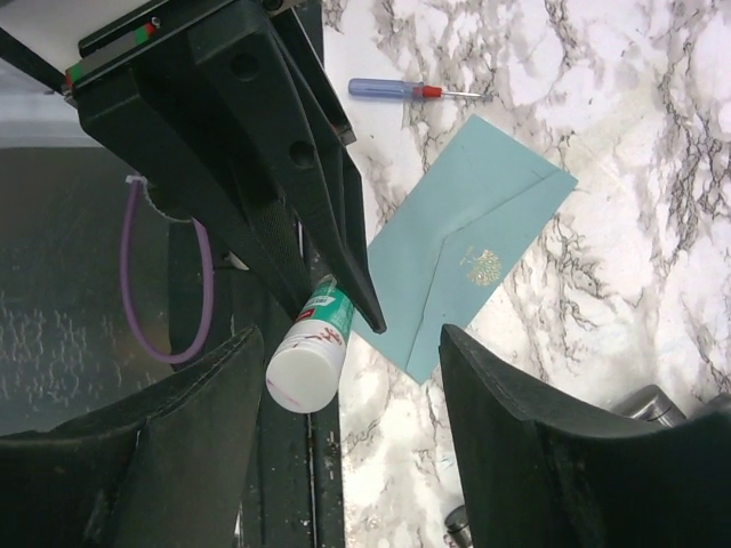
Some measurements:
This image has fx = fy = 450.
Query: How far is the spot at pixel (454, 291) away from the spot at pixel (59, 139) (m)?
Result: 0.326 meters or so.
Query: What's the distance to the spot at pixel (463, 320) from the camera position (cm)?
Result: Estimated at 37.8 centimeters.
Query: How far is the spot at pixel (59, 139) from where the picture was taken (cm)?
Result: The camera is 32.6 centimeters from the spot at pixel (59, 139).
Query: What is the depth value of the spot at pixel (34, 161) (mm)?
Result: The spot at pixel (34, 161) sits about 458 millimeters away.
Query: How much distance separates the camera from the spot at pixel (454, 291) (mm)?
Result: Maybe 383 millimeters.
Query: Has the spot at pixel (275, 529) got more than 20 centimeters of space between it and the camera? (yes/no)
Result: Yes.
